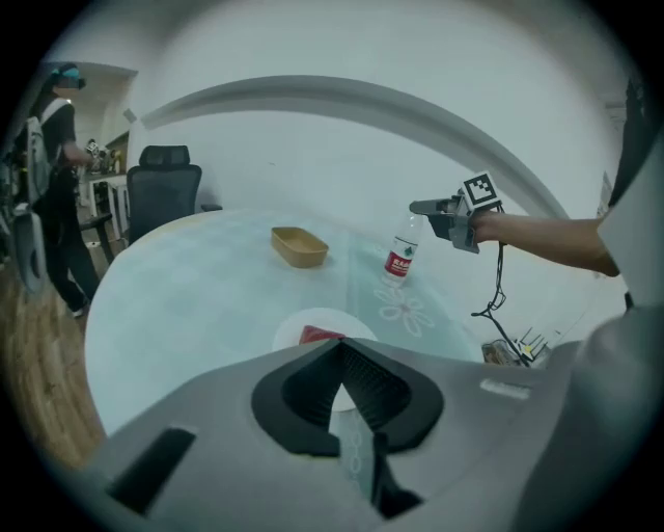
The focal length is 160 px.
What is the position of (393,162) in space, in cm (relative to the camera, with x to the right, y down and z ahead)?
(31.3, -54.9, 73.6)

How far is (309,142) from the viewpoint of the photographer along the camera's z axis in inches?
31.26

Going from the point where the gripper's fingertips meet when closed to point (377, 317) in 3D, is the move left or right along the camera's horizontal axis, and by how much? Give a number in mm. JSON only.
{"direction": "right", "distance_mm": 75}

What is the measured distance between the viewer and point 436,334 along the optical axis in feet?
0.981

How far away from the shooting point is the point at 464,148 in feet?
1.924

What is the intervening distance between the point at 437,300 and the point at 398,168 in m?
0.701

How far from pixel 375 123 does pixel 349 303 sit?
0.956 m

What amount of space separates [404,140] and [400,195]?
307 mm

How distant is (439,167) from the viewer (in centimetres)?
67.3

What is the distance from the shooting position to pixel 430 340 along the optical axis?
279 millimetres

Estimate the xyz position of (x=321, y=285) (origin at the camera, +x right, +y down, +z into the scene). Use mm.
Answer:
(-33, 48, 344)

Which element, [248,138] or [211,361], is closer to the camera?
[211,361]

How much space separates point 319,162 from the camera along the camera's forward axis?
830 millimetres

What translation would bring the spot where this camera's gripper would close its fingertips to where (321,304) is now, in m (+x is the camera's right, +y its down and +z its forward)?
(-0.036, 0.025, 0.180)

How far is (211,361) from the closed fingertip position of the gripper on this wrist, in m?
0.176

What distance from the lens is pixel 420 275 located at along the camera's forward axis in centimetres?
57.1

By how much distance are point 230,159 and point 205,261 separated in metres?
1.106

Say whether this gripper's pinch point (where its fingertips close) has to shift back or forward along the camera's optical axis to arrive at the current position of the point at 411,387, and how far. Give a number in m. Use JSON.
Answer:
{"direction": "back", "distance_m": 0.058}

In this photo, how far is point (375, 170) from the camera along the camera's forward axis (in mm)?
779

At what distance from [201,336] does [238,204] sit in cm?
117.8

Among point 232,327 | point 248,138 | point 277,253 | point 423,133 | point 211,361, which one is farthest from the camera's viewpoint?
point 248,138

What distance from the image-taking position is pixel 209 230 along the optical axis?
0.403 meters

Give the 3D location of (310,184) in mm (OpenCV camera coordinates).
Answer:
(-153, -484, 889)

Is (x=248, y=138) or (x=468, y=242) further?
(x=248, y=138)

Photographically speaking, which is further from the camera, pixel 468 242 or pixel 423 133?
pixel 423 133

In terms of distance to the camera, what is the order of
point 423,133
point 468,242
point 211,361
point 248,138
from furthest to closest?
1. point 248,138
2. point 423,133
3. point 468,242
4. point 211,361

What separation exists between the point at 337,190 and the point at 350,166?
15.5 centimetres
